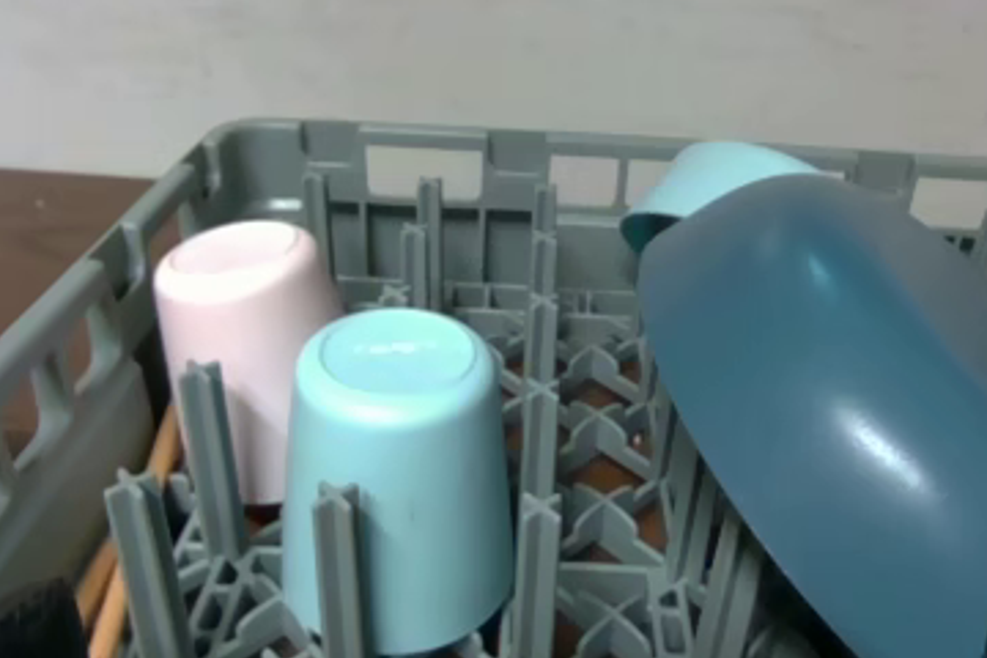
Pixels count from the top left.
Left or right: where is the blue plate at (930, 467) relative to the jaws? right
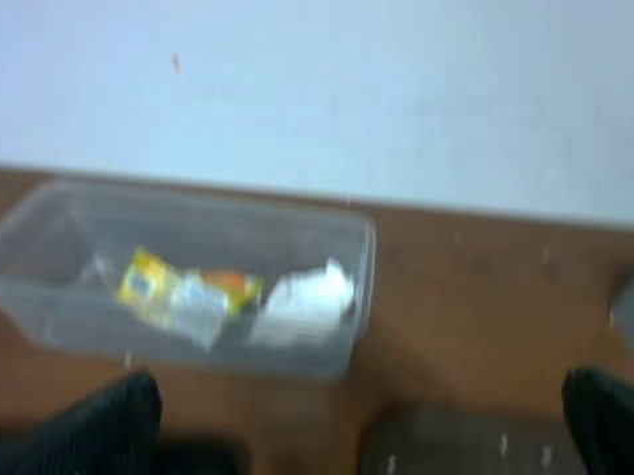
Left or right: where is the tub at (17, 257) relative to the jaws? left
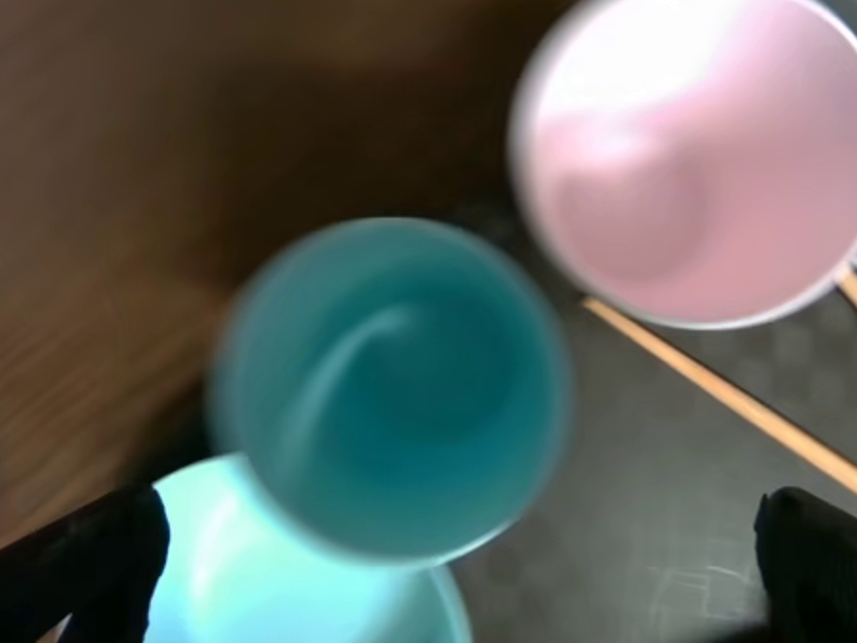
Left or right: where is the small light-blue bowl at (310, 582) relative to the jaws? left
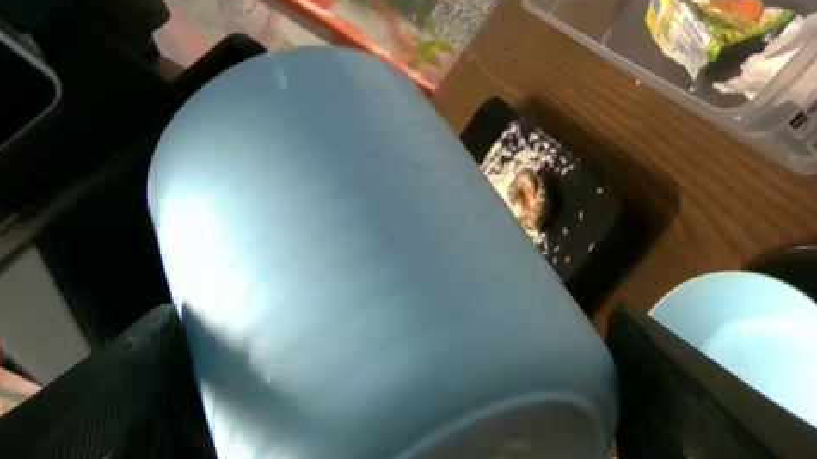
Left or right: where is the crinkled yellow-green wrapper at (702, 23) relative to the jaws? right
